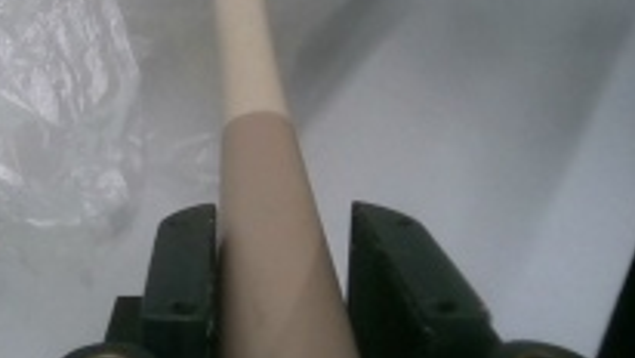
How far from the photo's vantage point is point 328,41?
316 millimetres

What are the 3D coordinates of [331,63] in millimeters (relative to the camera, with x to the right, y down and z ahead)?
(5, -51, 308)

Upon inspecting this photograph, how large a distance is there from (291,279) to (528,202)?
0.21 m

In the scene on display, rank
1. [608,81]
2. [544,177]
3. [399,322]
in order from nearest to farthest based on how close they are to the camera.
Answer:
1. [399,322]
2. [544,177]
3. [608,81]

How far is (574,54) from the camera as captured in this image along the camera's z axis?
334mm

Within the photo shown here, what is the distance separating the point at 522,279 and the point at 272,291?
0.19 m

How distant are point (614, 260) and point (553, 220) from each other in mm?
26

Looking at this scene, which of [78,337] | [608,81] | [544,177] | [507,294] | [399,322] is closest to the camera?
[399,322]

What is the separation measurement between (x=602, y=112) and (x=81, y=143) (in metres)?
0.22

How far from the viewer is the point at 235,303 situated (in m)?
0.09

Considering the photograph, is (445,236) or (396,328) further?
(445,236)

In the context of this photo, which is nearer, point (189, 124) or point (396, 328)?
point (396, 328)

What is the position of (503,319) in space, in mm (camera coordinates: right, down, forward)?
(65, 50, 245)

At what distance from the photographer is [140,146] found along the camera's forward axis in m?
0.26

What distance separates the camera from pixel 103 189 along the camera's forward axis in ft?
0.82

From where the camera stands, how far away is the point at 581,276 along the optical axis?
262mm

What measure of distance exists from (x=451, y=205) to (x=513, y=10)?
124mm

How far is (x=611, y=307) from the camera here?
256 millimetres

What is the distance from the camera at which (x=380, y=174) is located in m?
0.28

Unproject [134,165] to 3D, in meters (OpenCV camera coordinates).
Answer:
(-0.073, -0.006, 0.259)

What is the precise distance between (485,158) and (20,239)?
18.8cm

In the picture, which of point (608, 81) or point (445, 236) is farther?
point (608, 81)

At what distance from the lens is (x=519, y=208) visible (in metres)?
0.28
